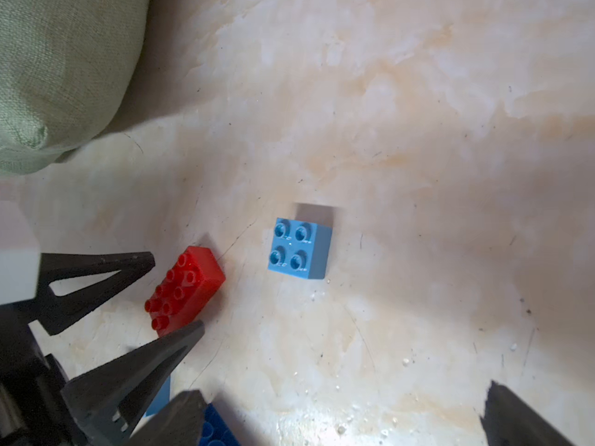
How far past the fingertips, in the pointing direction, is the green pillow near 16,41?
16.4 centimeters
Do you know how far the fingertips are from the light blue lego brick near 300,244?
11.1 centimeters
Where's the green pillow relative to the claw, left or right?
Left
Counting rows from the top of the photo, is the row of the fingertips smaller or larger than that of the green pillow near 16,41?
Larger
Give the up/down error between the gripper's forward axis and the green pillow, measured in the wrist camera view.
10.3 centimeters up
